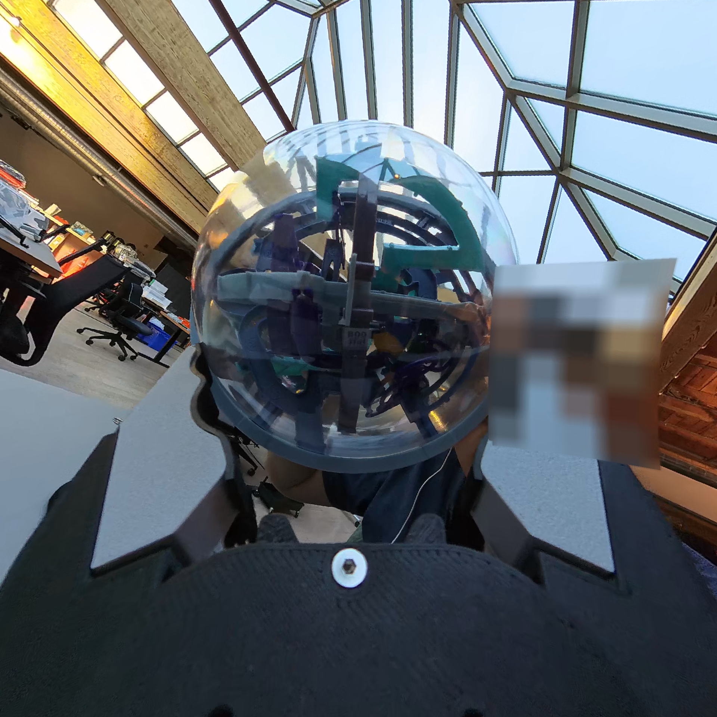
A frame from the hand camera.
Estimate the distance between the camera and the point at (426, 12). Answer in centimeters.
Roughly 405 centimeters
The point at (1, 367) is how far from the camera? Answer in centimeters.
Roughly 192 centimeters
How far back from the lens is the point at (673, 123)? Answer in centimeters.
Roughly 259 centimeters
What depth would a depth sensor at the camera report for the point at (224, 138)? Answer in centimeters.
Roughly 380 centimeters
